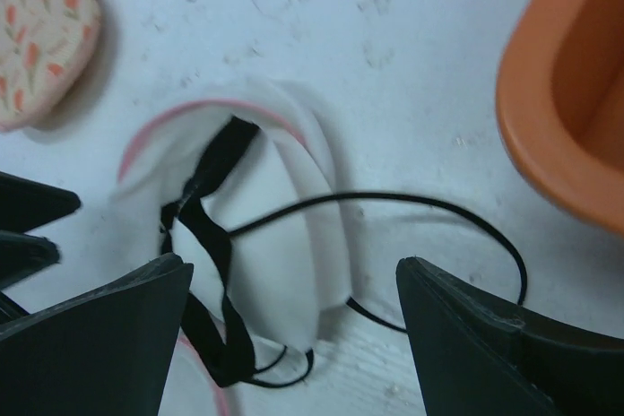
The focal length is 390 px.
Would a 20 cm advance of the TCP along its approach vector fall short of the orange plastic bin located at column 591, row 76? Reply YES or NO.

NO

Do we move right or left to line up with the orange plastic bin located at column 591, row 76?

right

